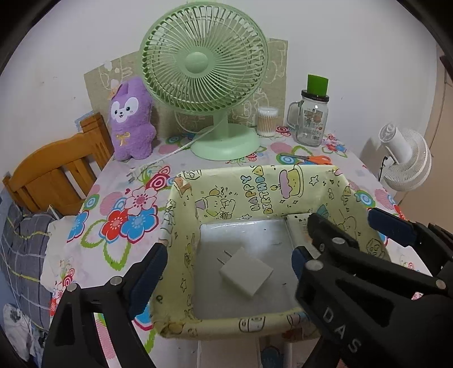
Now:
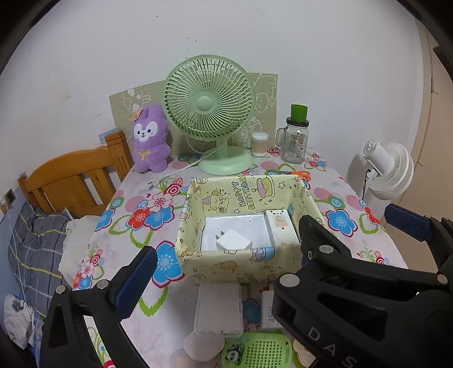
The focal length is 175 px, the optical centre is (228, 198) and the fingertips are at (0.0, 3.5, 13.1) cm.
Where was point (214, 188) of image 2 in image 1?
[213, 186]
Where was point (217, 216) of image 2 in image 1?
[217, 223]
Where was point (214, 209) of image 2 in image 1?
[213, 215]
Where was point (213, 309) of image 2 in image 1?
out of view
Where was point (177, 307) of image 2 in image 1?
[170, 358]
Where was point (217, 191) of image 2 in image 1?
[218, 191]
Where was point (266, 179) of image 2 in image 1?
[294, 171]
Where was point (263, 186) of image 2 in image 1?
[288, 182]
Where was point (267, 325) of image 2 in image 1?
out of view
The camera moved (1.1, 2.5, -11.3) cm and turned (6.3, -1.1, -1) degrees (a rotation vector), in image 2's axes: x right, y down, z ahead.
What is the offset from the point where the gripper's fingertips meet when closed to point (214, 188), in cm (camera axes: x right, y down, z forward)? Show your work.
Same point in image 1: (213, 186)
Lens distortion: small
With the camera's turn undone = (213, 186) rotated by (-6.3, 1.1, 1) degrees = (216, 205)
Parallax in y = 205 - 188 = 17 px
Pixels from centre = 205 - 198 = 7 px
Depth = (focal length * move down - pixels from centre * move ahead) / parallax = (175 * 2.5 - 7 * (-11.3)) / 17 = (437.5 - (-79.1)) / 17 = 516.6 / 17 = 30.4 cm
Right of the camera = (x - centre x) * depth / focal length = (214 - 228) * 30.4 / 175 = -2.4 cm
Down from the camera = (y - centre y) * depth / focal length = (188 - 198) * 30.4 / 175 = -1.7 cm
Offset = (right, down, depth) - fingertips = (-2.4, -1.7, 30.4) - (0.0, 3.5, 13.1) = (-2.4, -5.2, 17.3) cm
Would the fingertips close on that exact spot? no
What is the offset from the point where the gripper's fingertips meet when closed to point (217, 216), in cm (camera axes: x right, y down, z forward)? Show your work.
Same point in image 1: (217, 223)
Lens distortion: small
With the camera's turn undone = (217, 223) rotated by (-6.3, 1.1, 1) degrees = (220, 243)
Parallax in y = 243 - 216 = 27 px
Pixels from centre = 243 - 198 = 45 px
Depth = (focal length * move down - pixels from centre * move ahead) / parallax = (175 * 2.5 - 45 * (-11.3)) / 27 = (437.5 - (-508.5)) / 27 = 946 / 27 = 35.0 cm
Right of the camera = (x - centre x) * depth / focal length = (217 - 228) * 35.0 / 175 = -2.2 cm
Down from the camera = (y - centre y) * depth / focal length = (216 - 198) * 35.0 / 175 = 3.6 cm
Offset = (right, down, depth) - fingertips = (-2.2, 3.6, 35.0) - (0.0, 3.5, 13.1) = (-2.2, 0.1, 21.9) cm
Would the fingertips close on that exact spot? no
